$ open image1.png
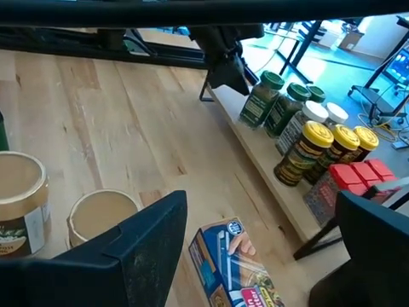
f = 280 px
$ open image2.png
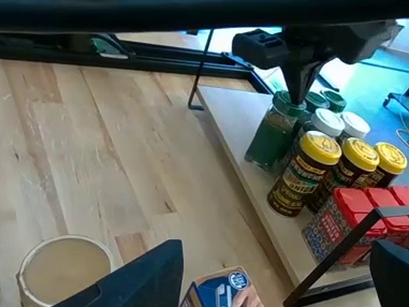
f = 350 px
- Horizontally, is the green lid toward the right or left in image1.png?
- Right.
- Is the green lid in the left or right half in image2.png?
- Right.
